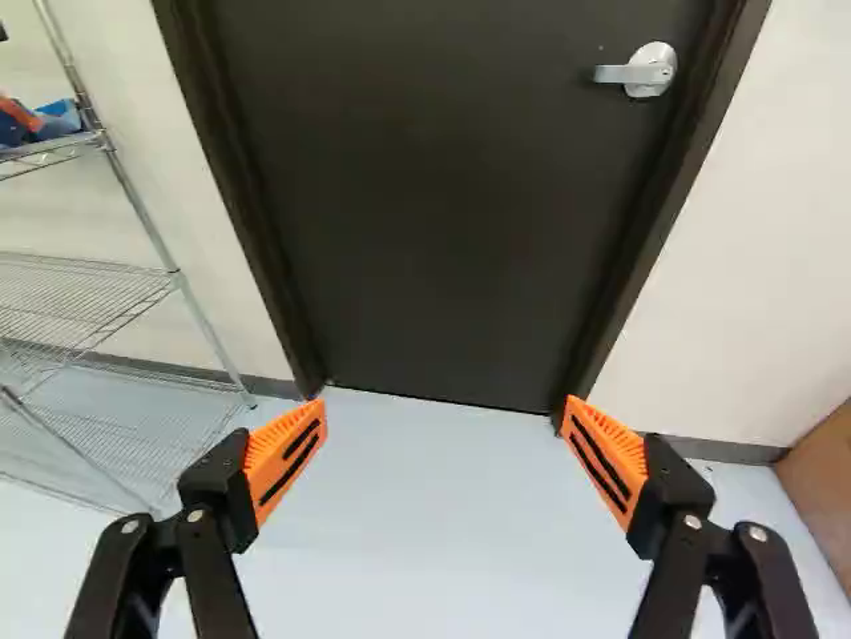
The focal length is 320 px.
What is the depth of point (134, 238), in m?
0.791
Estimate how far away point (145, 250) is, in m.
0.812
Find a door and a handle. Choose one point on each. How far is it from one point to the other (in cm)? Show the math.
Door: at (427, 200), depth ≈ 73.3 cm
Handle: at (640, 71), depth ≈ 53.0 cm
Difference in the image plane ≈ 39.4 cm
Depth difference = 73.3 − 53.0 = 20.3 cm
Straight-line distance = √(difference in the image plane² + depth difference²) = √(39.4² + 20.3²) = 44.3 cm
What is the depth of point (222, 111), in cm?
60.2
